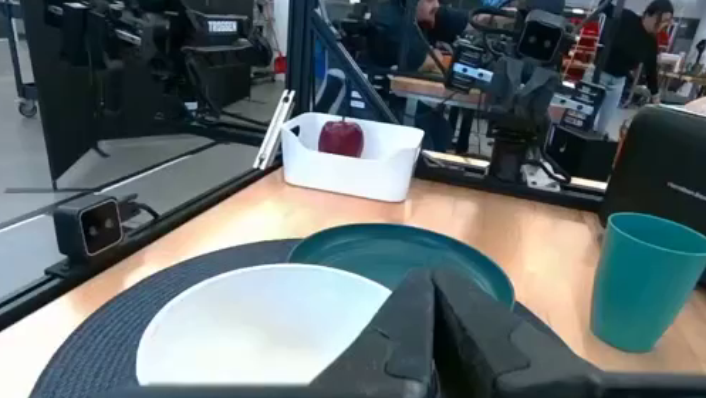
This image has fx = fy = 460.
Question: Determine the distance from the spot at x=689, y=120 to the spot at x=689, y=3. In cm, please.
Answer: around 407.8 cm

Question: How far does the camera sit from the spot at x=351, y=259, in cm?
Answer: around 45.1 cm

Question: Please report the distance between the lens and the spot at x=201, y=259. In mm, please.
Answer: around 449 mm

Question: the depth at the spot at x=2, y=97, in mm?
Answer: around 4315 mm

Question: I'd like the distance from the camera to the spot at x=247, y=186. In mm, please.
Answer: around 659 mm

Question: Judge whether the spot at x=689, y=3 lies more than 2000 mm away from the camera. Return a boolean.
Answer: true

